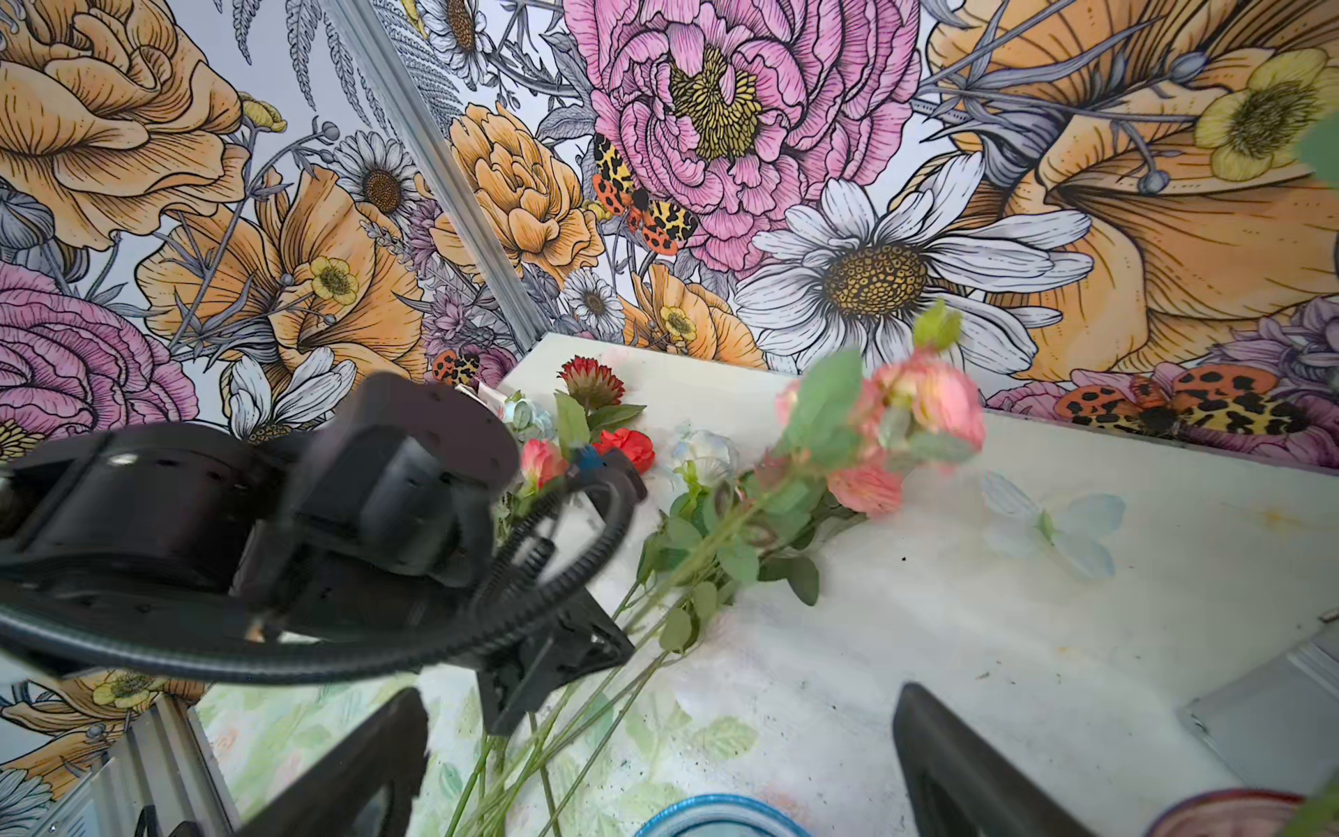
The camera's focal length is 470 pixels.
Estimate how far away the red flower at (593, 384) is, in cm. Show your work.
True size: about 8.3 cm
Edge pixels: (570, 361), (613, 405)
Size in pixels = sqrt((613 - 570)^2 + (405 - 361)^2) = 62 px
Distance from the camera = focal length * true size / size in pixels = 470 * 8.3 / 62 = 62.9 cm
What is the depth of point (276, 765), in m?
0.48
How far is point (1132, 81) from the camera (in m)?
0.31
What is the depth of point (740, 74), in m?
0.43
